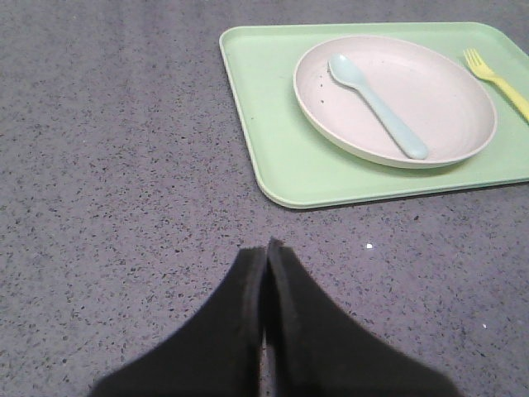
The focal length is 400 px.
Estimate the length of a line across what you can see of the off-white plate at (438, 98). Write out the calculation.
True size ≈ 19.4 cm
Opposite edges: (295, 70), (493, 135)
Size in the image = √((493 - 295)² + (135 - 70)²) = 208 px
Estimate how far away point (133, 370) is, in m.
0.062
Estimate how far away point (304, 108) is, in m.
0.367
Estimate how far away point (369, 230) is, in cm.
32.3
